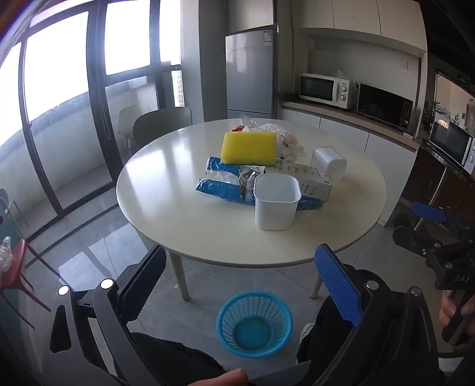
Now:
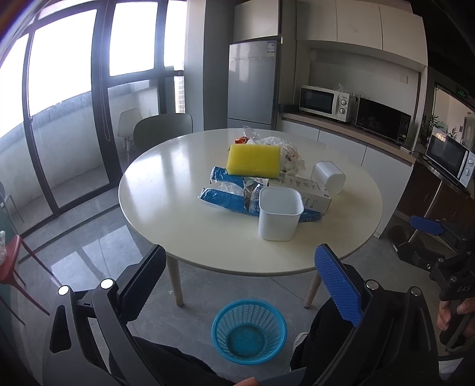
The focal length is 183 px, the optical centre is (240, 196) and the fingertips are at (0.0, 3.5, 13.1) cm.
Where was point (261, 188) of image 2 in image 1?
[257, 176]
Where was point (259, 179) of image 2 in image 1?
[255, 167]
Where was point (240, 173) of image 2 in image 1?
[235, 161]
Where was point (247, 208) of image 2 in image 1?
[243, 197]
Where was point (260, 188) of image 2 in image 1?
[256, 175]
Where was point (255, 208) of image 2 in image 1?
[252, 197]
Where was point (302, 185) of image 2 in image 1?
[301, 171]
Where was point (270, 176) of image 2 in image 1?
[266, 163]
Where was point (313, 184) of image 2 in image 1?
[312, 171]
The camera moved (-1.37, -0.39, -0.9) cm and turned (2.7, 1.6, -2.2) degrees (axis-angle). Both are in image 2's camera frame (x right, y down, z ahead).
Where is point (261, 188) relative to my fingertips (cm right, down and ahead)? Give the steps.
In image 1: (257, 176)
Lens distortion: small
Corrected for the turn = (257, 176) rotated by (-2.7, -1.6, 2.2) degrees = (252, 185)
Parallax in x = 252 - 261 = -9 px, too small to triangulate
Depth ≈ 28.6 cm
Right of the camera = (x - centre x) × depth / focal length = (261 - 240) × 28.6 / 183 = 3.3 cm
Down from the camera = (y - centre y) × depth / focal length = (188 - 196) × 28.6 / 183 = -1.3 cm
From the fingertips = (right, down, depth) - fingertips = (3.3, -1.3, 28.6) - (0.0, 3.5, 13.1) = (3.3, -4.8, 15.5) cm
Between the fingers? no
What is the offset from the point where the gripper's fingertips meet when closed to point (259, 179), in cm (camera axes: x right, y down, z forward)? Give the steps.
In image 1: (255, 167)
Lens distortion: small
Corrected for the turn = (255, 167) rotated by (-2.7, -1.6, 2.2) degrees = (251, 176)
Parallax in x = 251 - 259 = -8 px, too small to triangulate
Depth ≈ 31.6 cm
Right of the camera ≈ 3.2 cm
Down from the camera ≈ -2.8 cm
From the fingertips = (right, down, depth) - fingertips = (3.2, -2.8, 31.6) - (0.0, 3.5, 13.1) = (3.2, -6.3, 18.5) cm
Between the fingers? no
